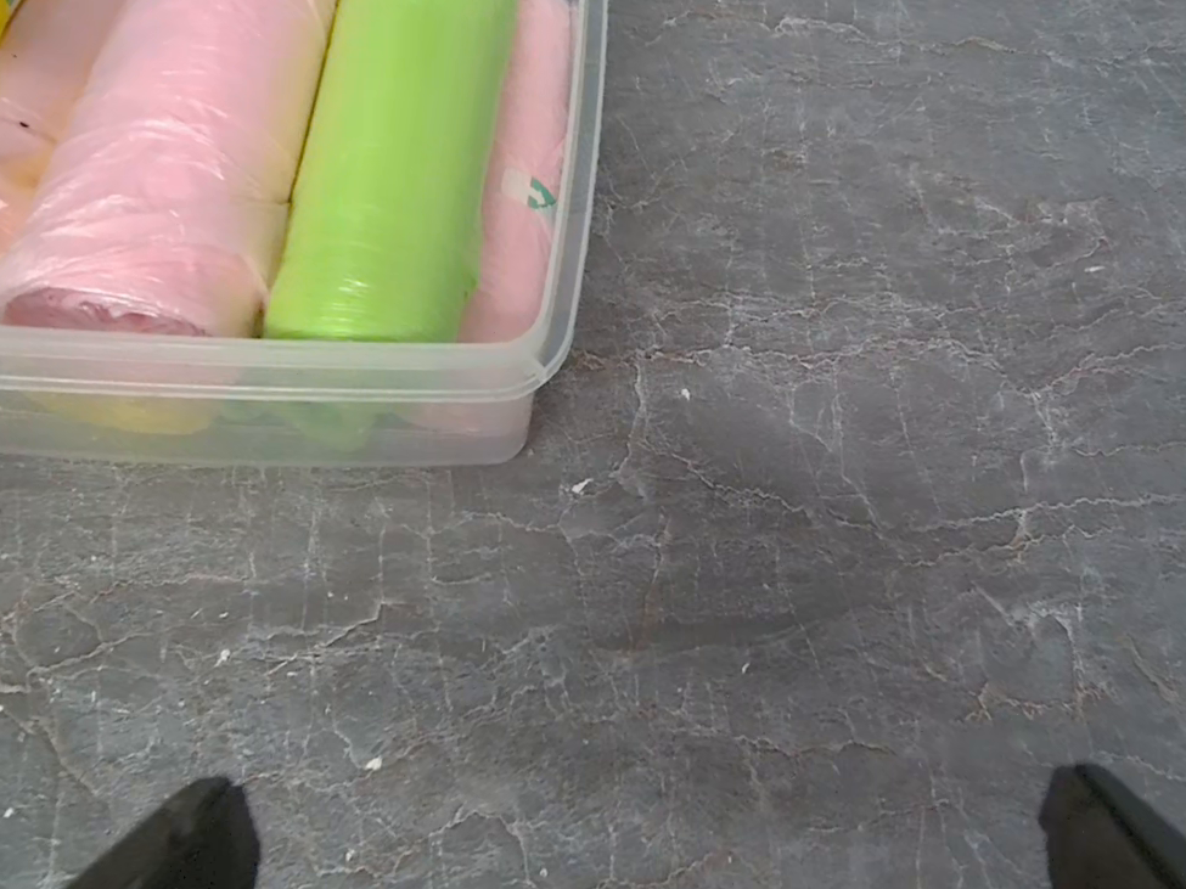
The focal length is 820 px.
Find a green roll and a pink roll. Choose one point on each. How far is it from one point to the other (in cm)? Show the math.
Green roll: pixel (378, 274), depth ≈ 19.4 cm
Pink roll: pixel (142, 249), depth ≈ 18.4 cm
Offset across the image ≈ 5.0 cm
Depth offset = 19.4 − 18.4 = 1.0 cm
Total distance = √(offset across the image² + depth offset²) = √(5.0² + 1.0²) = 5.1 cm
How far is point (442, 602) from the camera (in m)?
0.250
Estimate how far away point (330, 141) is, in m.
0.210
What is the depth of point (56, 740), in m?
0.224
